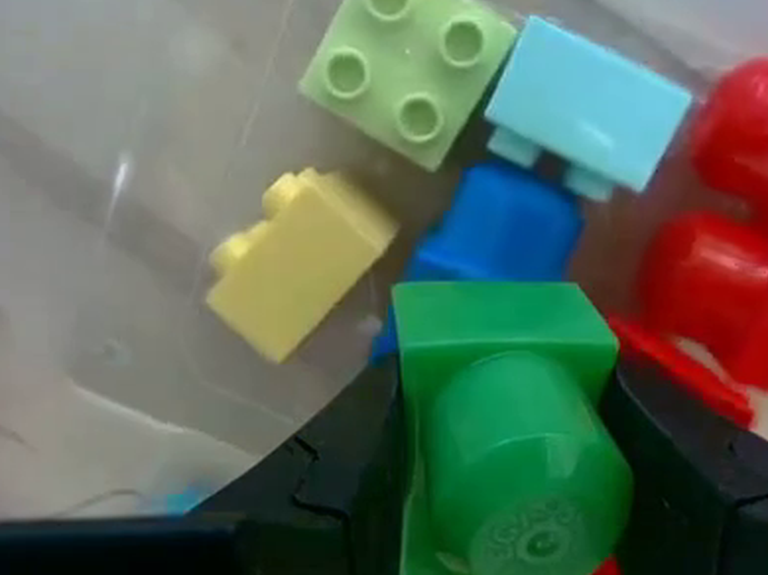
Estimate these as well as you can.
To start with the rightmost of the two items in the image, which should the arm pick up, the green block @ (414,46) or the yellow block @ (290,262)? the green block
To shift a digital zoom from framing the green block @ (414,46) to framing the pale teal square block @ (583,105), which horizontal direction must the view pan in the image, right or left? right
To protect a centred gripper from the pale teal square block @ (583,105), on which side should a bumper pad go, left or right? right
